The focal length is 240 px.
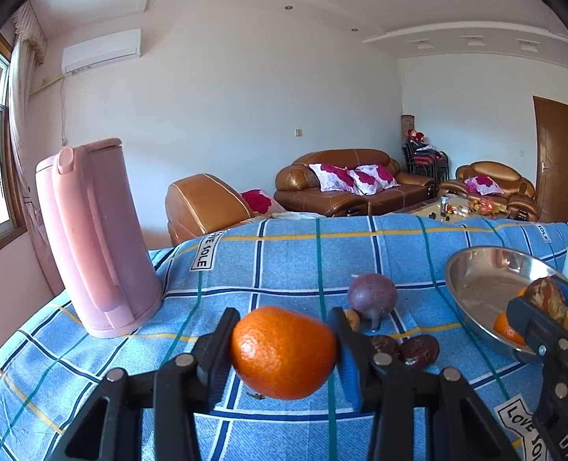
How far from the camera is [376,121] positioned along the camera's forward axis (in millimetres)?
3409

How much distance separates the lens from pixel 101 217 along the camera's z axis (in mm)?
196

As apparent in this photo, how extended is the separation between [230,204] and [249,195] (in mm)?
807

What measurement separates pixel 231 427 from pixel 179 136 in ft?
7.88

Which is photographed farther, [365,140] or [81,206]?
[365,140]

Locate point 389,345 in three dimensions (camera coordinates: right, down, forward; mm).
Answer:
(85, 89, 162)

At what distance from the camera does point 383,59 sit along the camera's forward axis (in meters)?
3.28

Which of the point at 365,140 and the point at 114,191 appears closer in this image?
the point at 114,191

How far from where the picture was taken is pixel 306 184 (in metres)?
2.46

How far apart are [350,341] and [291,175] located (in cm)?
252.7

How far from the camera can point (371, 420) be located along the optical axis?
0.12m

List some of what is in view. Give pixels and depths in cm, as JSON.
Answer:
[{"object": "table", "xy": [290, 260], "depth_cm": 31.0}, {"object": "tall pink jug", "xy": [93, 240], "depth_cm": 15.6}]

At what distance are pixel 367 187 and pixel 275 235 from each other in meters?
2.33

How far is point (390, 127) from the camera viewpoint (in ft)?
11.86

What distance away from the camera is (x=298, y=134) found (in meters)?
2.75

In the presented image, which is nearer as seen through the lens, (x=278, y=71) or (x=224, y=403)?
(x=224, y=403)

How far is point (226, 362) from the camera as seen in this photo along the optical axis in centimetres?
7.8

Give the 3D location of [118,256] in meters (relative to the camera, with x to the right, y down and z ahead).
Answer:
(-0.184, 0.025, 0.223)
